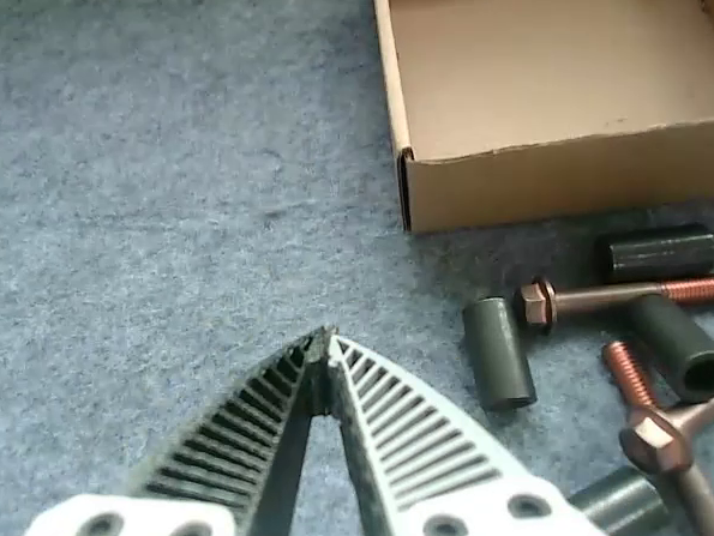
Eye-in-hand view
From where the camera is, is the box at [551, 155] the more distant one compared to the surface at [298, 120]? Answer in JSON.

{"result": false}

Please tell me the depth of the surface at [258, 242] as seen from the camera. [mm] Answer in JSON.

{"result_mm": 223}

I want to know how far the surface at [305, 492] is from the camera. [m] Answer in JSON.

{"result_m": 0.178}

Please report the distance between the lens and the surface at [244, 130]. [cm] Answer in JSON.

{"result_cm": 25.3}

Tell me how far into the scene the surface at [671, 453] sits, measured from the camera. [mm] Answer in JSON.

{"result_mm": 146}

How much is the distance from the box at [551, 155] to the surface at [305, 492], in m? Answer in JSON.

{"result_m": 0.133}

